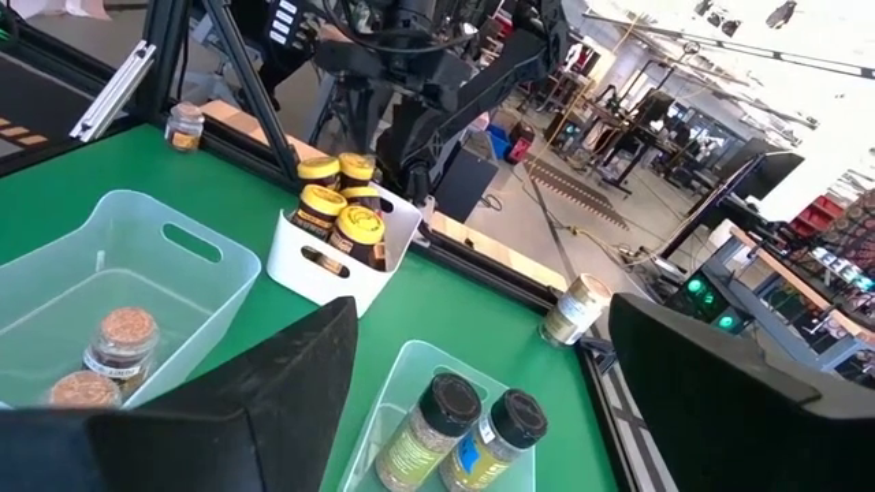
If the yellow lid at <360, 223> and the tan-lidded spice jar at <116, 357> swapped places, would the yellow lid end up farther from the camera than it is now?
no

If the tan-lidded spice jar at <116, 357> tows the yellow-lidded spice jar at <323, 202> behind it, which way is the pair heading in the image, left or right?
left

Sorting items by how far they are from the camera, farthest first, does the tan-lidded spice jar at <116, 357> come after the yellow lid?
yes

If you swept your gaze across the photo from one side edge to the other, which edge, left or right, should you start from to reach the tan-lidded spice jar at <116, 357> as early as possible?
left

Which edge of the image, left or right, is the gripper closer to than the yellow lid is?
right

